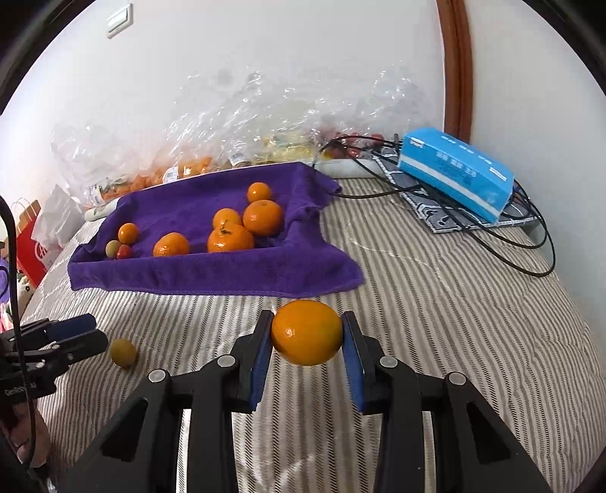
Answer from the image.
Prompt: What's the distance from my viewpoint to pixel (273, 241) in centimeters? Number only.
Response: 23.0

Prompt: At what distance from the camera does pixel (251, 269) appear in centimeters? Number only.
Response: 18.1

Prompt: Work out how far pixel (477, 224) is from the camera's viewpoint. Use centimeters. Number only.
Response: 22.3

Prompt: Given pixel (239, 411) and pixel (310, 99), return the one farther from the camera.
Response: pixel (310, 99)

Prompt: Find the distance between pixel (222, 368) and the camera. Use centimeters. Number only.
Response: 7.2

Prompt: Find the distance between pixel (295, 355) and the camera. Use centimeters. Number only.
Response: 9.9

